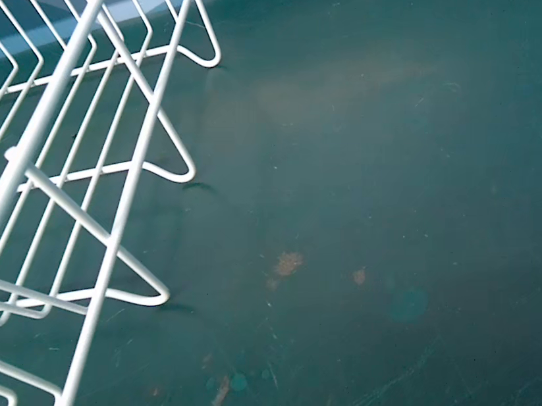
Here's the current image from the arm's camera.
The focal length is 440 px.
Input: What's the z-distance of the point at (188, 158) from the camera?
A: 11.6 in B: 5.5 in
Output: A
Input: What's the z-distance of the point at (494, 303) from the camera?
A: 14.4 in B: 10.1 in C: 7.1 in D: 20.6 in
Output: C
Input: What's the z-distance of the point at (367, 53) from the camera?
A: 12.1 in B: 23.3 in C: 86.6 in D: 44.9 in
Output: A
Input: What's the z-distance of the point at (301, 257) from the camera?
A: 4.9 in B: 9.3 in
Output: B
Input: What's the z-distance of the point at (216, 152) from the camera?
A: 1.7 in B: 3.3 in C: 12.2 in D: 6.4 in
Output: C
